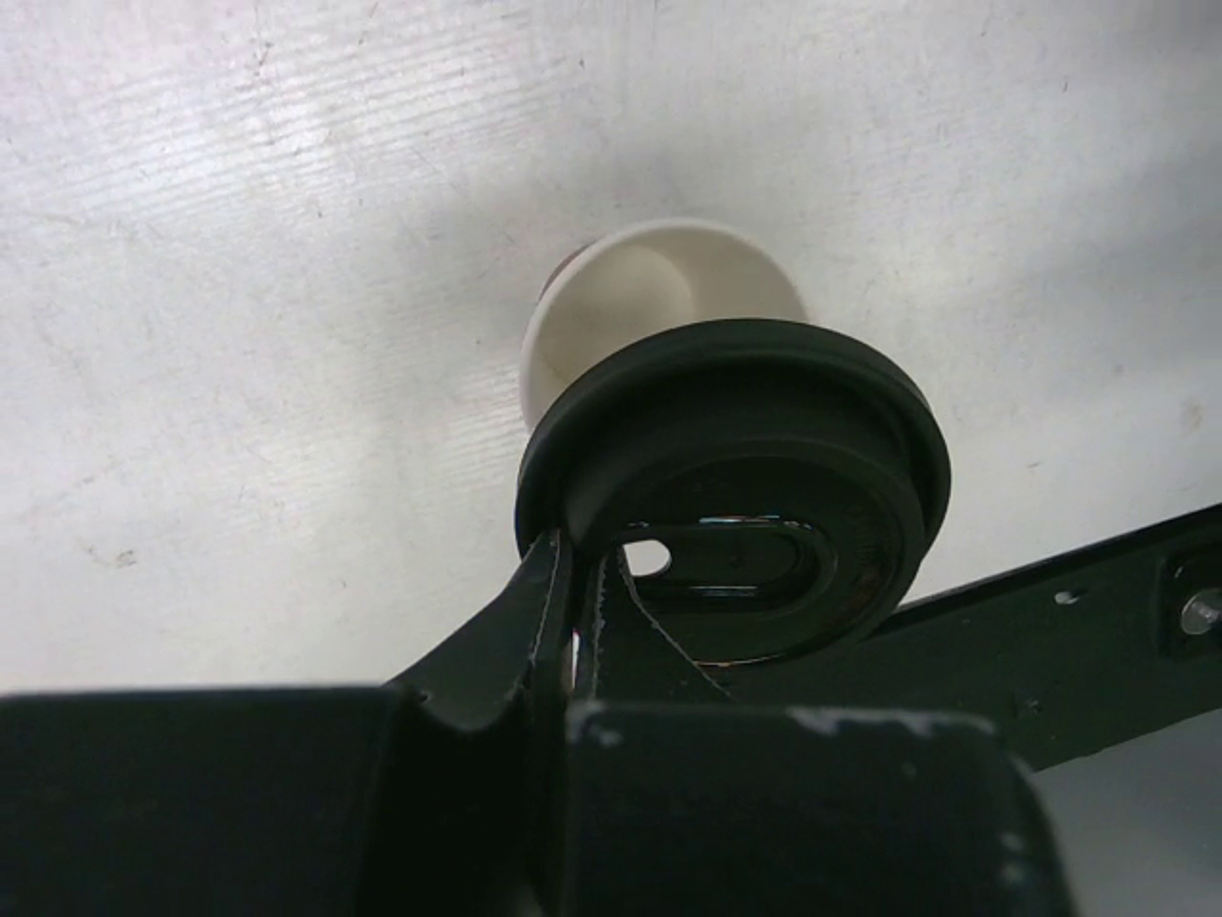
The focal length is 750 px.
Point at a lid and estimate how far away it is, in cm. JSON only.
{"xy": [737, 478], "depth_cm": 13.2}
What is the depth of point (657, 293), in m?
0.29
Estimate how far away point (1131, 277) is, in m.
0.33
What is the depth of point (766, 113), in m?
0.28
